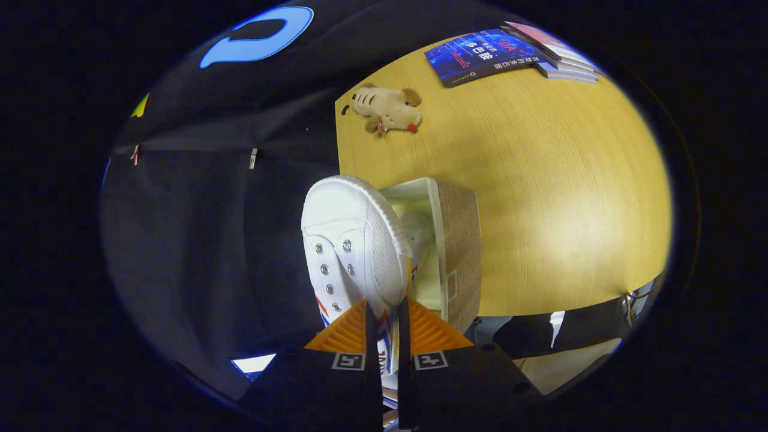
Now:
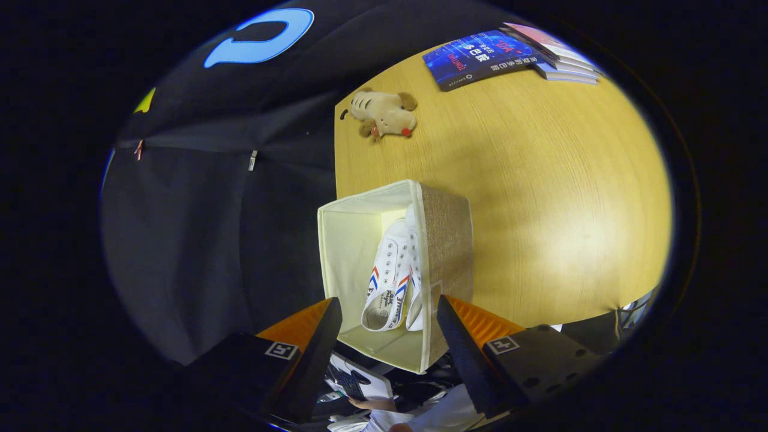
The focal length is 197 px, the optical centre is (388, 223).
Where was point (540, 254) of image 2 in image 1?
[544, 243]
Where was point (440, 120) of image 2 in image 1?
[444, 116]
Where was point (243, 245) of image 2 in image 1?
[248, 243]
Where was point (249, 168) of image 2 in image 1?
[250, 166]
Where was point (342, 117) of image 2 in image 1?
[343, 113]
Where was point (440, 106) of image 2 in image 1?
[444, 102]
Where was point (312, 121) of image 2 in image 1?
[311, 117]
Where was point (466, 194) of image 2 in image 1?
[473, 187]
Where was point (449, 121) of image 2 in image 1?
[453, 117]
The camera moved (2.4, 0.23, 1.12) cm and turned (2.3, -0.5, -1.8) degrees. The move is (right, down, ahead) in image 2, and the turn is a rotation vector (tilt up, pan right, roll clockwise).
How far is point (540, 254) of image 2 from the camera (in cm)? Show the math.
Same point in image 1: (544, 243)
Lens distortion: too large to triangulate
Depth by eye ≈ 23.8 cm
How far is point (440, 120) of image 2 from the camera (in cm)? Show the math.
Same point in image 1: (444, 116)
Lens distortion: too large to triangulate
Depth by eye ≈ 35.1 cm
